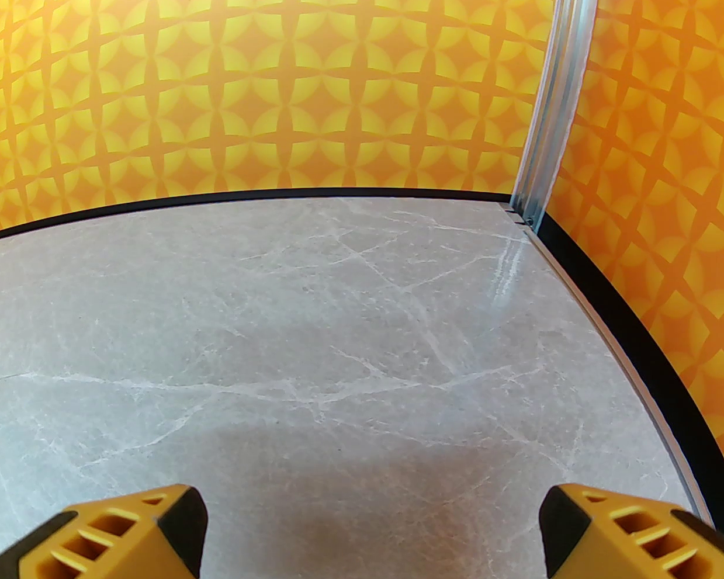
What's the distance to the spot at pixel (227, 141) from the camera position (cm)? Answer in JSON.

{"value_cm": 39.0}

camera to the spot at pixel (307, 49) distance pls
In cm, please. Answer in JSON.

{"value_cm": 34.4}

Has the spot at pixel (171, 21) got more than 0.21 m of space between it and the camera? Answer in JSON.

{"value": true}

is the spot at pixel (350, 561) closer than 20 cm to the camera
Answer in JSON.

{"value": true}

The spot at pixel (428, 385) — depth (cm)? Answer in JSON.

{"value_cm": 23.3}

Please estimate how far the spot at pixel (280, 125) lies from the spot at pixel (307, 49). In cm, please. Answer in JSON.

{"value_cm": 9.0}

